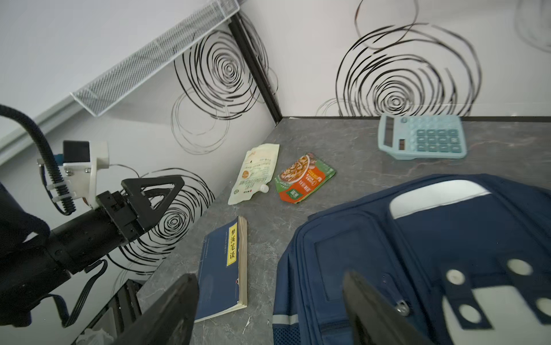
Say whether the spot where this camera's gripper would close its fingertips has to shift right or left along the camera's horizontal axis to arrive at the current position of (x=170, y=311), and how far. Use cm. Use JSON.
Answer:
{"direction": "left", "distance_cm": 3.5}

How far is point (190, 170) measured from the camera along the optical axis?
63.0cm

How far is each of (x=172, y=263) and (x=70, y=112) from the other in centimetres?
40.5

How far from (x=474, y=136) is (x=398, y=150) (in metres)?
0.137

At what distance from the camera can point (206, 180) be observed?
0.674 m

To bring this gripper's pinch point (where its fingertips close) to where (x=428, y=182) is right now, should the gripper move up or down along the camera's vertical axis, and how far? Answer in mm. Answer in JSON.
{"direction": "up", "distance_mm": 35}

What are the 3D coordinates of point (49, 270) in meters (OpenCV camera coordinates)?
(-0.234, 0.098, 0.203)

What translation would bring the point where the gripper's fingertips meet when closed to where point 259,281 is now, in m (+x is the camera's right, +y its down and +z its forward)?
(-0.018, 0.155, 0.288)

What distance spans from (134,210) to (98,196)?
0.134 feet

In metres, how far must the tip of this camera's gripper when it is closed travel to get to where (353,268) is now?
0.226

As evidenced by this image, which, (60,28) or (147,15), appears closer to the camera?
(60,28)

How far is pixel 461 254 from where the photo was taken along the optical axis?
0.736 feet

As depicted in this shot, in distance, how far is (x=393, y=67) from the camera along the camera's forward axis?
1.546 feet

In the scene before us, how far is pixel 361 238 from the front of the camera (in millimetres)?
285

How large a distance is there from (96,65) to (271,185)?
0.490 metres

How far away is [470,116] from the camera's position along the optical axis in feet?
1.412

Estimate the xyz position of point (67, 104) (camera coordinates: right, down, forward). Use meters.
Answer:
(-0.423, -0.131, 0.401)

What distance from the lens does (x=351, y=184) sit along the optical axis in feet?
1.417

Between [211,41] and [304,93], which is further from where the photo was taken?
[304,93]

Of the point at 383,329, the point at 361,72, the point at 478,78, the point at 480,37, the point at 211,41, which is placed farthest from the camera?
the point at 211,41

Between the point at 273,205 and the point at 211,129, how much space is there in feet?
1.106

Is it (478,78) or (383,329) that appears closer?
(383,329)

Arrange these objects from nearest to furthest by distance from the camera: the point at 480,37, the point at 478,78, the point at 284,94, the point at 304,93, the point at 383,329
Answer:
the point at 383,329, the point at 480,37, the point at 478,78, the point at 304,93, the point at 284,94

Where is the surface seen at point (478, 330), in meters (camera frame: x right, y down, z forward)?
(0.204, 0.145, 0.187)

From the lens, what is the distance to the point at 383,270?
0.253 m

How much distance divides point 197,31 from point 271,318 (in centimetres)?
64.7

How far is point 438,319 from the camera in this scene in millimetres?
202
